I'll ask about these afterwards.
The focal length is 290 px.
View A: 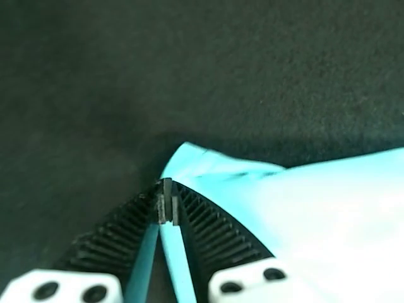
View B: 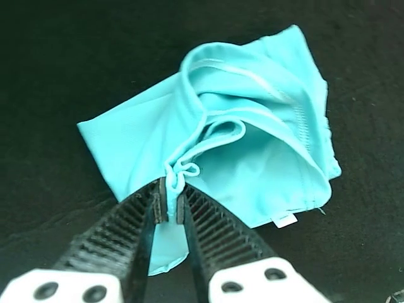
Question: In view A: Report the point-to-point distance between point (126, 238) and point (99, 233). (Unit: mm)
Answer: 9 mm

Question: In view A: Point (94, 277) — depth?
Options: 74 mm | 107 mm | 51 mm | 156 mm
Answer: 74 mm

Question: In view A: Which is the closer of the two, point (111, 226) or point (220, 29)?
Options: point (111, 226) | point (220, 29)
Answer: point (111, 226)

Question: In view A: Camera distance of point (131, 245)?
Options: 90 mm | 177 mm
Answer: 90 mm

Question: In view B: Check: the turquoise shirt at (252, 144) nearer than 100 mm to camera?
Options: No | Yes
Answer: No

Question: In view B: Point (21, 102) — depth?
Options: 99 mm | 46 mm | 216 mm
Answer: 216 mm

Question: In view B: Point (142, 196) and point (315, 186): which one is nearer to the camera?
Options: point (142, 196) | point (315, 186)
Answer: point (142, 196)

